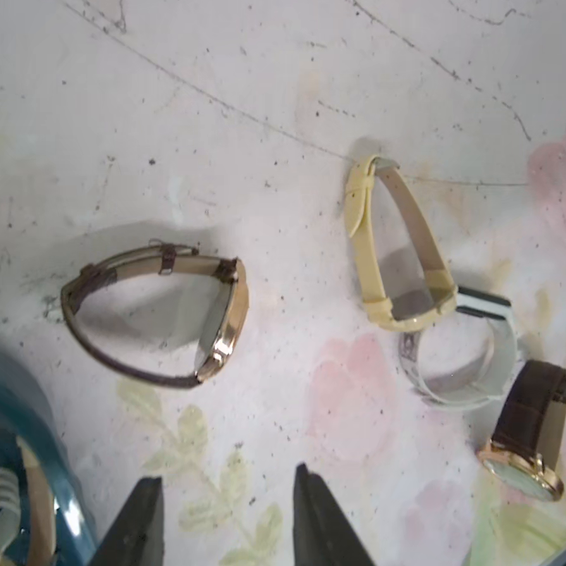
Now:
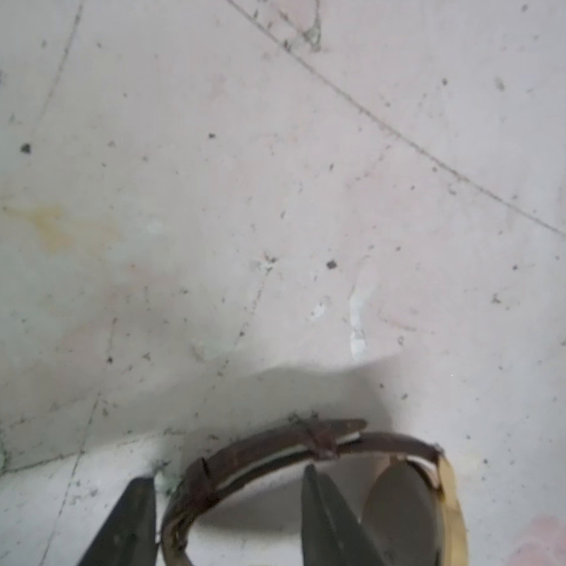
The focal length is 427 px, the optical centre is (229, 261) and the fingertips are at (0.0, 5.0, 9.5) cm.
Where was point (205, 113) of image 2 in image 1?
[59, 69]
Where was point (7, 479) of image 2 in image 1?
out of view
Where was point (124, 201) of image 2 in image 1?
[11, 122]
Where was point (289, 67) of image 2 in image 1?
[108, 42]
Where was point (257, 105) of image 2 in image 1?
[91, 64]
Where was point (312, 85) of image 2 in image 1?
[124, 52]
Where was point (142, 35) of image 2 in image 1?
[15, 25]
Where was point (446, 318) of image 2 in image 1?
[235, 196]
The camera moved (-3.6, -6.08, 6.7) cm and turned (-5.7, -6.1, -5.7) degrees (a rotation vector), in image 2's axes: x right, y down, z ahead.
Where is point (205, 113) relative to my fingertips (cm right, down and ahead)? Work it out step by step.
In image 1: (59, 69)
Lens distortion: small, but non-square pixels can throw off triangulation
Estimated depth ≈ 9.9 cm
Right of the camera ≈ -0.6 cm
Down from the camera ≈ -3.2 cm
Offset = (right, down, depth) − fingertips = (-0.6, -3.2, 9.9) − (0.0, 5.0, 9.5) = (-0.6, -8.2, 0.4) cm
Between the fingers? no
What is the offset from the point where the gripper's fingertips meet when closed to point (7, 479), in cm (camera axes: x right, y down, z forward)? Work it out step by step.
In image 1: out of view, so can't triangulate
Estimated depth ≈ 10.8 cm
Right of the camera ≈ -5.6 cm
Down from the camera ≈ 5.2 cm
Offset = (right, down, depth) − fingertips = (-5.6, 5.2, 10.8) − (0.0, 5.0, 9.5) = (-5.6, 0.2, 1.3) cm
Between the fingers? no
